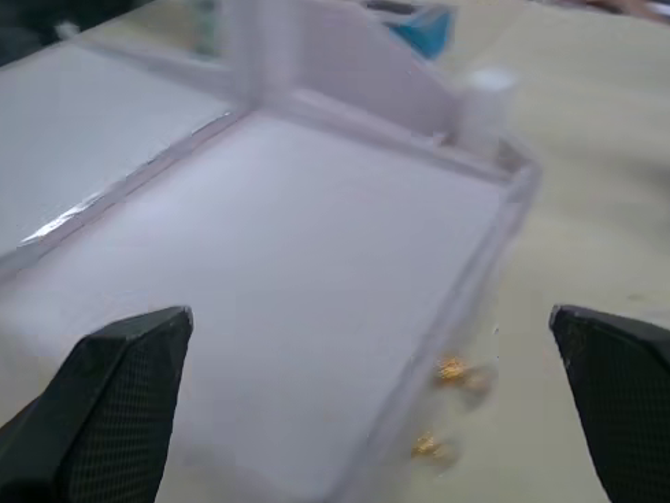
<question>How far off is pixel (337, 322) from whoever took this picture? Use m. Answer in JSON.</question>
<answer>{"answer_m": 0.172}</answer>
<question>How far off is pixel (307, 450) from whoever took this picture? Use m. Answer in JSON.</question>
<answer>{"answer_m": 0.137}</answer>
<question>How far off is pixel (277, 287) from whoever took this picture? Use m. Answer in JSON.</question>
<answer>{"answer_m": 0.184}</answer>
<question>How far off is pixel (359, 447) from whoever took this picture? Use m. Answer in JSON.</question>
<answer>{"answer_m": 0.139}</answer>
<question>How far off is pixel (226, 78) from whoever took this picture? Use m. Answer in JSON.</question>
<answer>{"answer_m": 0.240}</answer>
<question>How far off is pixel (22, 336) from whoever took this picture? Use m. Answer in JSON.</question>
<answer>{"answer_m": 0.164}</answer>
